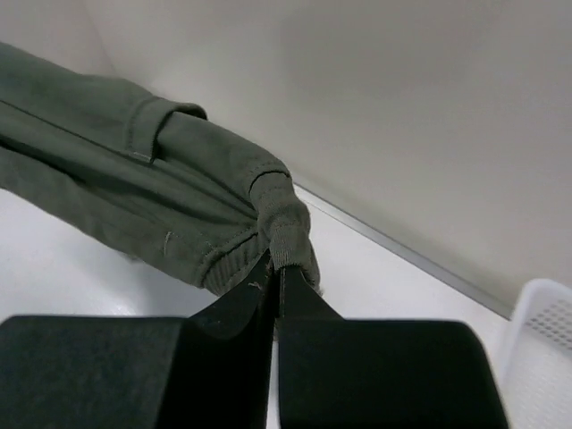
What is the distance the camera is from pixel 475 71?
1.121ft

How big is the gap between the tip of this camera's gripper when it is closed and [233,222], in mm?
30

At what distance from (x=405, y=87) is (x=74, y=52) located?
0.69 meters

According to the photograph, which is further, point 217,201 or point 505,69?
point 505,69

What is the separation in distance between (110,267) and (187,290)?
0.459 ft

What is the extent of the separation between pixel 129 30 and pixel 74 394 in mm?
775

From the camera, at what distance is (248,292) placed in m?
0.10

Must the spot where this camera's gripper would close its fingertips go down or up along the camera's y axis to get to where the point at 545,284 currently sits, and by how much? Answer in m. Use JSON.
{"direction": "down", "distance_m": 0.086}

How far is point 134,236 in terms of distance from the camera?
0.576 ft

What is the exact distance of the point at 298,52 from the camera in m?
0.45

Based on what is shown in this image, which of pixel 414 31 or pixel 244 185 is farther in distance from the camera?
pixel 414 31

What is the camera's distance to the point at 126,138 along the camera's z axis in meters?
0.17

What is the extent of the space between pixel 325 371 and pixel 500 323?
2.159 ft

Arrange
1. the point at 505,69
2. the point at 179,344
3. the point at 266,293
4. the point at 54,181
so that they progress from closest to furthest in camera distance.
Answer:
the point at 179,344 < the point at 266,293 < the point at 54,181 < the point at 505,69

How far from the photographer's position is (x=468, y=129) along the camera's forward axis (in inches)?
15.52

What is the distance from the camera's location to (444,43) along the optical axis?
33.8 cm

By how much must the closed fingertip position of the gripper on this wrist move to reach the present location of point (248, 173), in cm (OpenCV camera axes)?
(-1.5, -3.5, 0.7)

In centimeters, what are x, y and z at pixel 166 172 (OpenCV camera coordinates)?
(-6.2, -1.8, 16.8)

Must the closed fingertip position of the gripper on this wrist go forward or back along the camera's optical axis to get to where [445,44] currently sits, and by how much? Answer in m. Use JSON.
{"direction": "forward", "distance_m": 0.189}

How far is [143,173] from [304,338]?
0.16m

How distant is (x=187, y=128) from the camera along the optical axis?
165mm

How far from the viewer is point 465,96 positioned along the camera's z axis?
0.37m

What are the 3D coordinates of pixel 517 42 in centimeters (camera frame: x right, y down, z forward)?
(19.4, -14.6, 30.2)

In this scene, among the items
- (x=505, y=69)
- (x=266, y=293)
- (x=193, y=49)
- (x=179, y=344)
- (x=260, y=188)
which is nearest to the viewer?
(x=179, y=344)

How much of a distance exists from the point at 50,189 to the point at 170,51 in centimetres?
52.4

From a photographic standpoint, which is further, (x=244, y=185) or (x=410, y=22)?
(x=410, y=22)

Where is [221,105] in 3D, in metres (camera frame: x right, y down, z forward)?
(-0.139, -0.198, 0.660)
